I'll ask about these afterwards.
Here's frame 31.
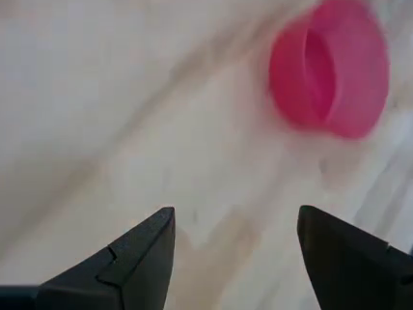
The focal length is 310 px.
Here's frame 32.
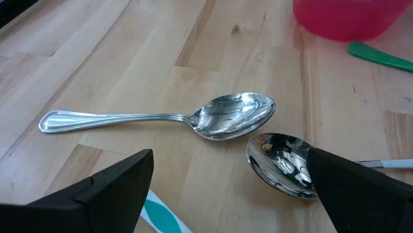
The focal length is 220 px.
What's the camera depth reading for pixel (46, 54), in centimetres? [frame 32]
23.1 centimetres
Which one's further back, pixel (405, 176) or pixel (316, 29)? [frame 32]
Pixel (316, 29)
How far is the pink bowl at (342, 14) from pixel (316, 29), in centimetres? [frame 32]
3.0 centimetres
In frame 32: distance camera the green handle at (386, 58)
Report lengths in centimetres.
19.5 centimetres
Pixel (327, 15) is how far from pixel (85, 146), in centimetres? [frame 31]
22.3 centimetres
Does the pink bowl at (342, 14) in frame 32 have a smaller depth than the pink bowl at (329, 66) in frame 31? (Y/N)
Y
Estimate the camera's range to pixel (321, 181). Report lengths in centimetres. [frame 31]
30.6 centimetres
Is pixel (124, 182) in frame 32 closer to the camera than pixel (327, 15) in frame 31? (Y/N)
Y
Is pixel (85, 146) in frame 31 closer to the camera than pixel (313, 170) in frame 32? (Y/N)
N
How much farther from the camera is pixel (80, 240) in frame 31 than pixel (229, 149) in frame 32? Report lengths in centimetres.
2.9 centimetres
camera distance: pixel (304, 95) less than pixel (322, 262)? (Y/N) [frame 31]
N
